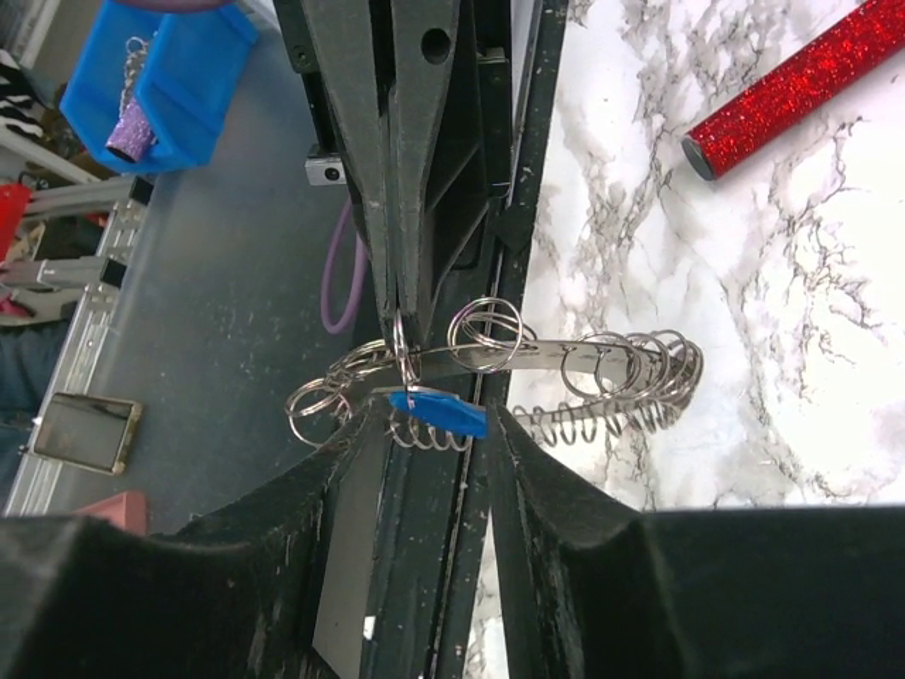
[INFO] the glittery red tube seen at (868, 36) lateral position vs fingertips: Right: 27 centimetres.
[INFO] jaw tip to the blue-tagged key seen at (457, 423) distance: 2 centimetres.
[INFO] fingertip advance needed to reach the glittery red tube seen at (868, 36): 29 centimetres.
